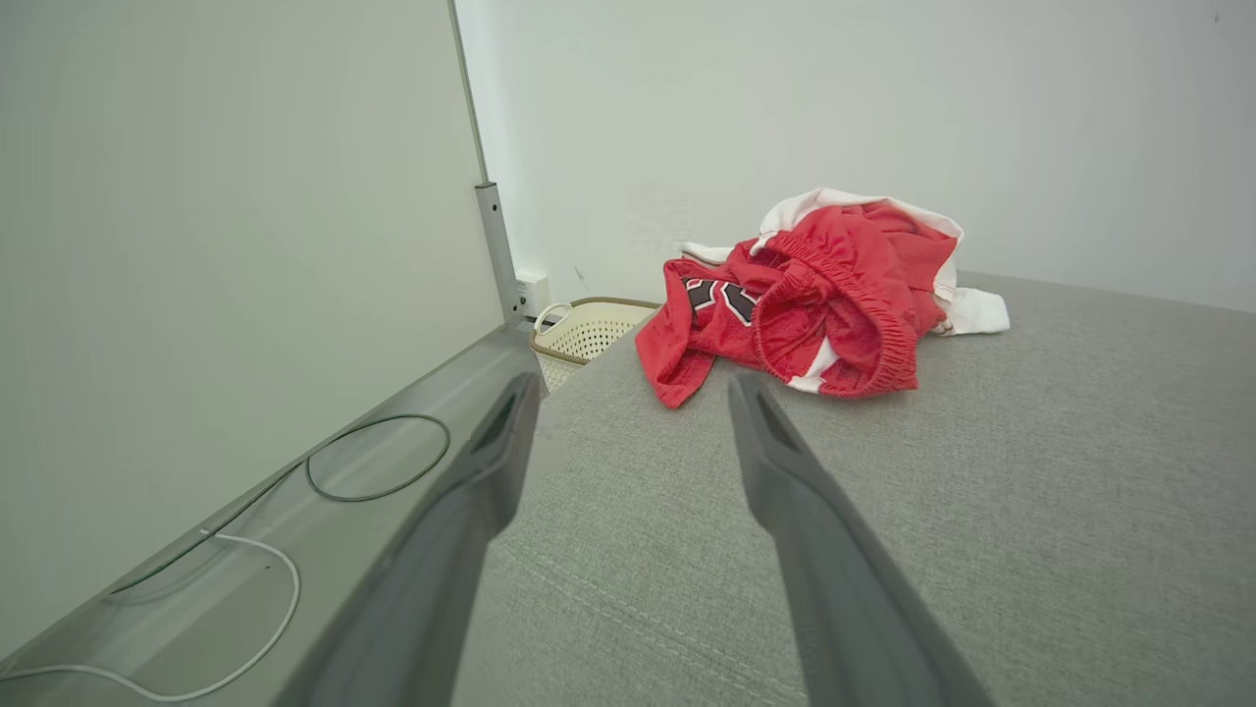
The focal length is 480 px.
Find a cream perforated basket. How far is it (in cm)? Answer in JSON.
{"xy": [600, 320], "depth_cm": 93.1}
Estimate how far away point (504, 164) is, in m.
0.96
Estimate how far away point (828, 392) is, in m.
0.28
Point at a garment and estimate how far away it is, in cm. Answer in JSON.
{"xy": [817, 307], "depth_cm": 32.0}
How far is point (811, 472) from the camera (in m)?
0.08
